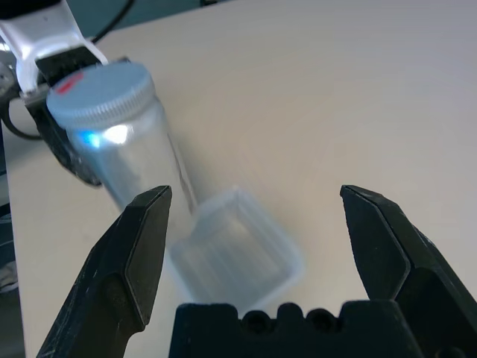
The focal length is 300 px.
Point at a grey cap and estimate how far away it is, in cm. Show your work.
Pixel: (98, 97)
Endpoints: (51, 114), (151, 78)
Apparent span = √((151 - 51)² + (114 - 78)²) = 106 px
Actual span ≈ 4.9 cm
Depth = focal length × actual span / apparent span = 300 × 4.9 / 106 = 13.9 cm
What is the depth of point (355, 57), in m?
0.55
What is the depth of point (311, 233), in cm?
30.4
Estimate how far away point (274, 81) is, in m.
0.51
